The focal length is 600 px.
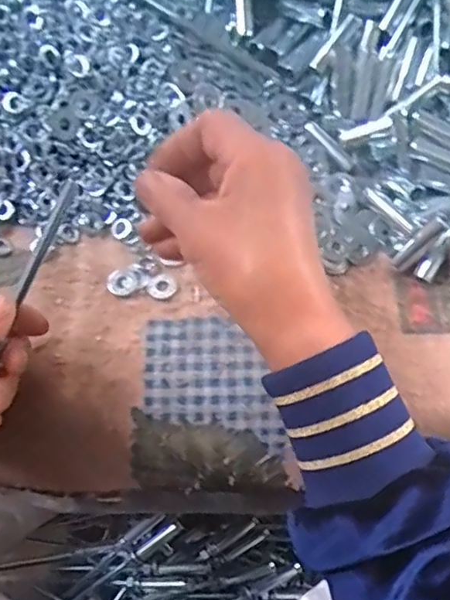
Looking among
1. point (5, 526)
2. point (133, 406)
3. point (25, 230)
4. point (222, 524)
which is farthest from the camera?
point (222, 524)

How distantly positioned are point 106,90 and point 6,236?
113mm

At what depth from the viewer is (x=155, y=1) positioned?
0.435 m

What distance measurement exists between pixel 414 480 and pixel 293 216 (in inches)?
4.96

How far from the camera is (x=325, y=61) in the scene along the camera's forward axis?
0.433m

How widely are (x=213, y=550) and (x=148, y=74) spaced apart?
374 millimetres

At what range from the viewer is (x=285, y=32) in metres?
0.460

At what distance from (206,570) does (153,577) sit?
0.046 metres

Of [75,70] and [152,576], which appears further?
[152,576]

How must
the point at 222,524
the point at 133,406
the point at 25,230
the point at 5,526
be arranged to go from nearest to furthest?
the point at 133,406 → the point at 25,230 → the point at 5,526 → the point at 222,524

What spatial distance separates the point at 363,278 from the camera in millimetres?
388

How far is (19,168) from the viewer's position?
0.394 metres

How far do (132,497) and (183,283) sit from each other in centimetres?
16.1

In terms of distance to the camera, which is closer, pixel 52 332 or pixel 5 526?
pixel 52 332

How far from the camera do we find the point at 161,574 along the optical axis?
0.483 meters

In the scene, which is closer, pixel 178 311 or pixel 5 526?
pixel 178 311

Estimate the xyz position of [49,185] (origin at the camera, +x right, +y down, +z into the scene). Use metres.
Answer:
(-0.112, -0.072, 0.400)

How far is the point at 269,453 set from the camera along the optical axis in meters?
0.354

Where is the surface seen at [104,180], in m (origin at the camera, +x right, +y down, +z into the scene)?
(-0.077, -0.075, 0.399)

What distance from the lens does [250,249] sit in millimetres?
266

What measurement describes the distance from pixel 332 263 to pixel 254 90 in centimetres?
14.0

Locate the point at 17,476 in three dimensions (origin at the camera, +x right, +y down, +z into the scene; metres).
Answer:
(-0.135, 0.115, 0.377)

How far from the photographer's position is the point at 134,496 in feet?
1.359
